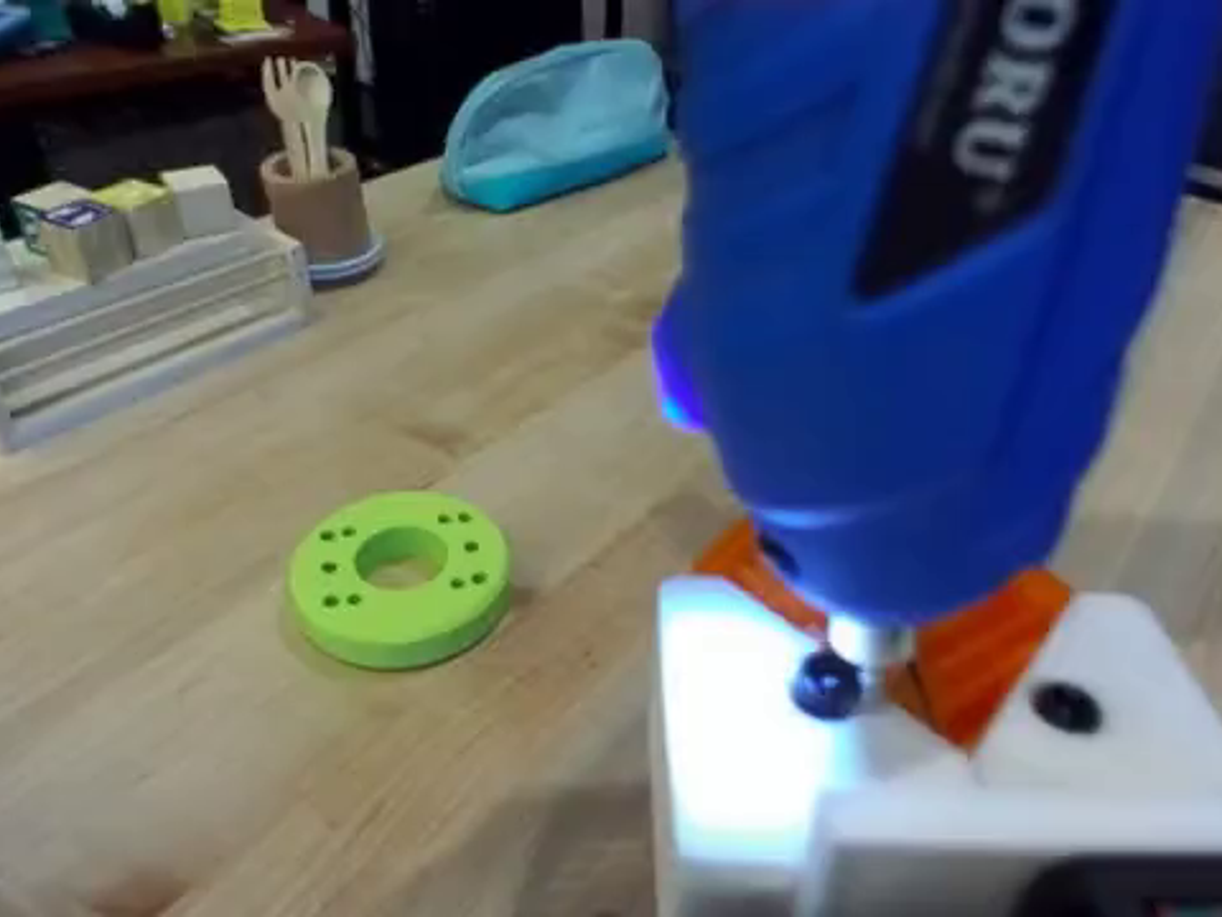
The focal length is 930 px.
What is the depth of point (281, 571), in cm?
39.7
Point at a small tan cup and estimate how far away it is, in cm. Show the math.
Pixel: (319, 207)
Edge pixels: (274, 214), (363, 196)
Apparent span = sqrt((363 - 274)**2 + (214 - 196)**2) = 91 px
True span ~ 5.6 cm
Distance from the camera = focal length * true span / apparent span = 930 * 5.6 / 91 = 57.2 cm
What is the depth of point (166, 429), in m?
0.47
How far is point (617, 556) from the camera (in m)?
0.41
